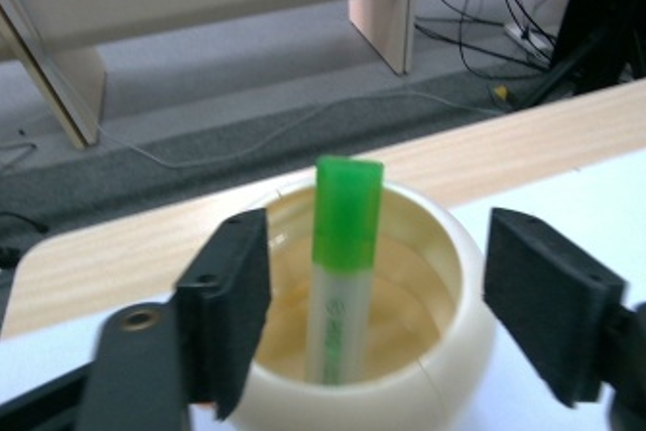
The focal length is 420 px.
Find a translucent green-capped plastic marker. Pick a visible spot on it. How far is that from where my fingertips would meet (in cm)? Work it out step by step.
Where the fingertips would meet: at (379, 237), depth ≈ 11.4 cm
Translucent green-capped plastic marker: at (348, 177), depth ≈ 14.9 cm
Forward = object depth - fingertip depth = 14.9 - 11.4 = 3.5 cm
Right of the fingertips ≈ -0.8 cm
Down from the fingertips ≈ -1.9 cm
Straight-line distance = sqrt(forward^2 + right^2 + down^2) = sqrt(3.5^2 + (-0.8)^2 + (-1.9)^2) = 4.1 cm
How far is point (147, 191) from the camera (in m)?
1.304
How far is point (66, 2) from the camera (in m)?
1.153
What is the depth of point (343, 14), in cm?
210.9
